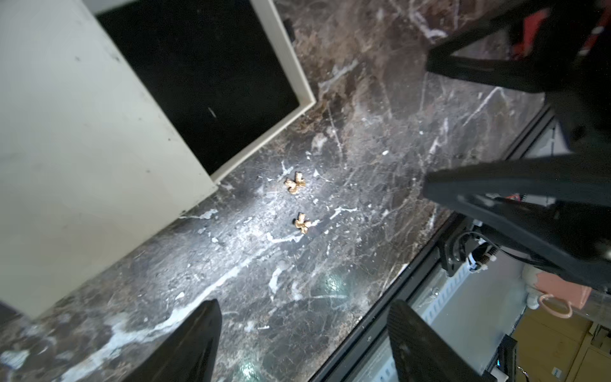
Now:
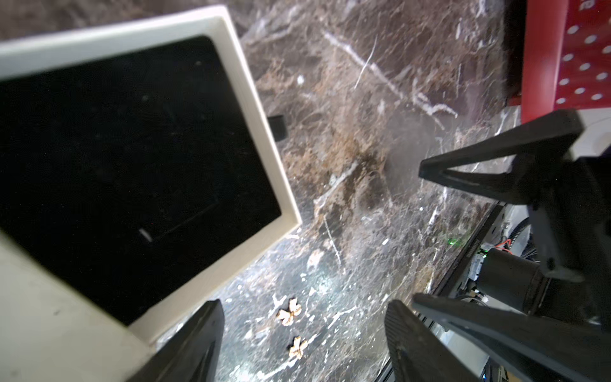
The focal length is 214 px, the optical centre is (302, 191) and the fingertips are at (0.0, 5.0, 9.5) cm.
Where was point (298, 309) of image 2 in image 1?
[303, 183]
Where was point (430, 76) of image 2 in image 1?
out of view
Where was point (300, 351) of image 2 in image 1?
[305, 227]
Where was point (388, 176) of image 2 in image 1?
[387, 86]
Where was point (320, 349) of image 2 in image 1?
[323, 237]
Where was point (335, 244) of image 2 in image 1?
[337, 135]
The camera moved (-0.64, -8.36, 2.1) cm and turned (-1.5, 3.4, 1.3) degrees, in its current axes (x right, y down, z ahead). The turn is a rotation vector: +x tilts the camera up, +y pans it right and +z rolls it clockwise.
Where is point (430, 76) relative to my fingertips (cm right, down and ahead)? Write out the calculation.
Same point in image 1: out of view, so can't triangulate
Depth by eye ≈ 17.6 cm
Right of the camera ≈ 10.5 cm
Down from the camera ≈ -8.8 cm
Offset = (right, down, depth) - fingertips = (10.5, -8.8, 17.6) - (0.0, 5.0, 9.5) = (10.5, -13.8, 8.1) cm
Between the fingers? no
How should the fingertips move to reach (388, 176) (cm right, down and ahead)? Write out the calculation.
Same point in image 1: (387, 86)
Lens distortion: small
Without the rotation = (387, 86) rotated by (1.5, -3.4, -1.3) degrees = (371, 80)
Disparity in y = 80 - 176 = -96 px
Pixels from centre = 80 - 191 = -111 px
Depth = (focal length * move down - pixels from centre * move ahead) / disparity = (214 * (-8.36) - (-111) * 2.1) / (-96) = (-1789.04 - (-233.1)) / (-96) = -1555.94 / (-96) = 16.2 cm
Right of the camera = (x - centre x) * depth / focal length = (388 - 302) * 16.2 / 214 = 6.5 cm
Down from the camera = (y - centre y) * depth / focal length = (176 - 191) * 16.2 / 214 = -1.1 cm
Offset = (right, down, depth) - fingertips = (6.5, -1.1, 16.2) - (0.0, 5.0, 9.5) = (6.5, -6.1, 6.7) cm
Between the fingers? no
